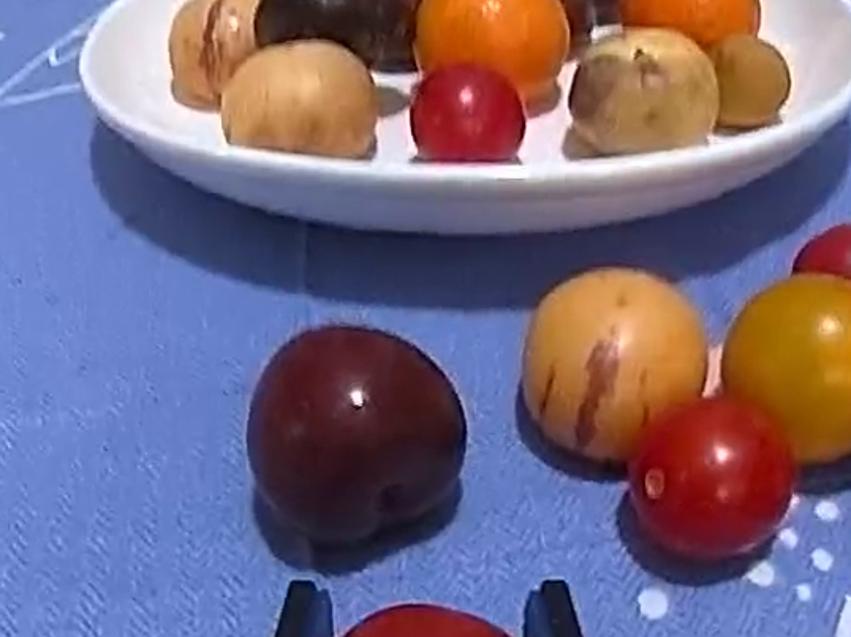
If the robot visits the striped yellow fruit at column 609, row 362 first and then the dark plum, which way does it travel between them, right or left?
Left
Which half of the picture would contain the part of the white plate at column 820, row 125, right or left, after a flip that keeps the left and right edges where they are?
Right
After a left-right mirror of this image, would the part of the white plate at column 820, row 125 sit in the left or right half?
Left
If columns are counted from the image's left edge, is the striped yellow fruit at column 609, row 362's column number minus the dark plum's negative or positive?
Positive
